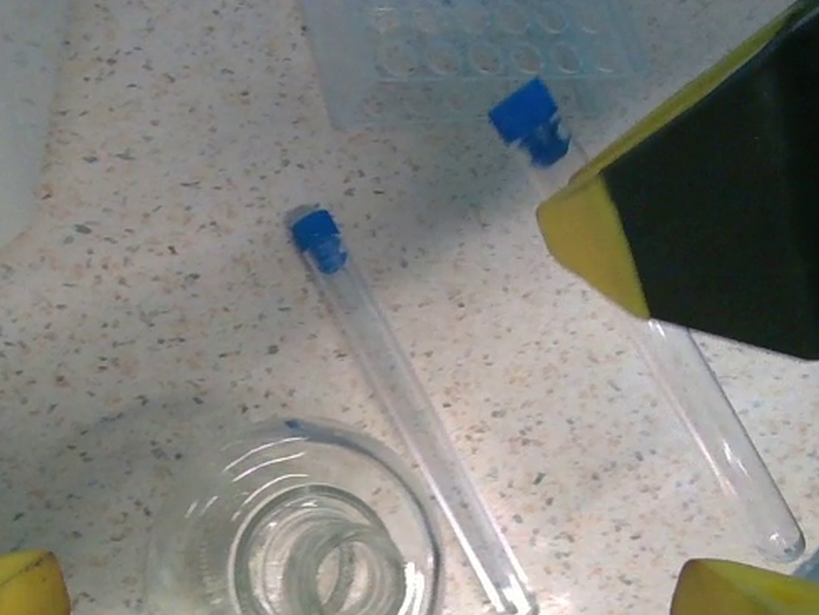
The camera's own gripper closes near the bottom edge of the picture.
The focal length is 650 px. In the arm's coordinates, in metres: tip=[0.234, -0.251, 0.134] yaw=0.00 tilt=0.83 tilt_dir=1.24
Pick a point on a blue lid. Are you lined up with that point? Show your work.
Blue lid: at (527, 121)
Spot straight below the gripper: (282, 578)
Offset right in the picture ≈ 0.050 m
Offset up in the picture ≈ 0.108 m
Picture right, in the arm's axes = (cos(yaw), sin(yaw)) = (cos(0.00), sin(0.00)) = (1.000, 0.000)
Picture up, in the arm's axes = (-sin(yaw), cos(yaw)) = (0.000, 1.000)
Move = offset right · picture right + offset up · picture up = 0.050 · (1.000, 0.000) + 0.108 · (0.000, 1.000) = (0.050, 0.108) m
Goal = tip + move = (0.234, -0.251) + (0.050, 0.108) = (0.284, -0.143) m
Distance to move = √(0.050² + 0.108²) = 0.119 m
Lined up (within 0.02 m)? 0.119 ≥ 0.02, so no
